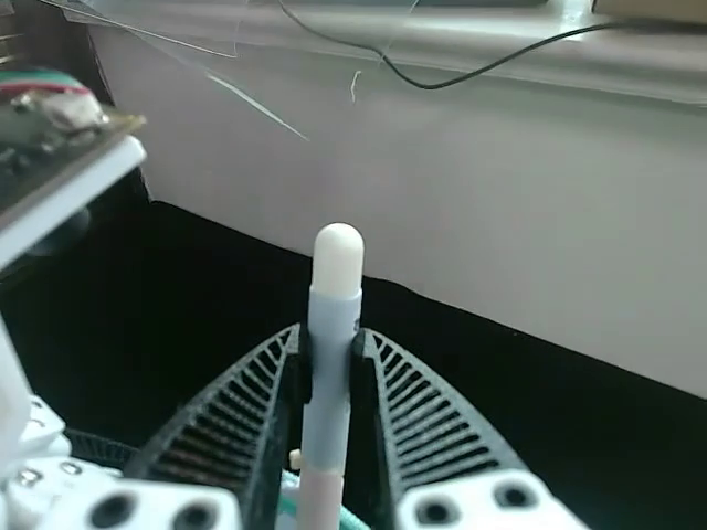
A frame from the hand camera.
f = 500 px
Between the upright white-capped pen seen at column 337, row 260 and the plain white wall seen at column 497, row 188, which is nearer the lens?

Closer: the upright white-capped pen

How far is the spot at pixel column 93, row 327 from where the picture was taken?

That's 522 millimeters.

How far does the spot at pixel column 337, row 424 lie from the point of view of this shot?

I'd say 137 millimeters.

How far is the spot at pixel column 505, row 381 from where the picture was taken?

Roughly 430 millimeters from the viewpoint.

The spot at pixel column 505, row 381 to the plain white wall seen at column 497, row 188, how far?

It's about 172 millimeters.

Let me know the depth of the spot at pixel column 650, row 148.

Its depth is about 289 millimeters.

Verify: the spot at pixel column 309, row 511 has smaller depth from the camera than the spot at pixel column 418, row 155. Yes or no?

Yes

what's the real distance the spot at pixel column 93, row 327 to the upright white-capped pen seen at column 337, row 260

Roughly 485 millimeters in a straight line.

